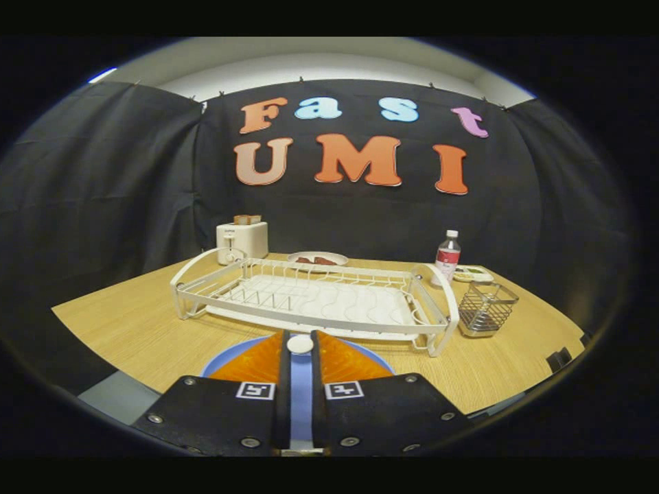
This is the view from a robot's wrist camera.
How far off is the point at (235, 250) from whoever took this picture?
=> 0.667 m
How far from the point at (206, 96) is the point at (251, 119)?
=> 0.457 m
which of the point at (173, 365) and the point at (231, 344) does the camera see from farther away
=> The point at (231, 344)
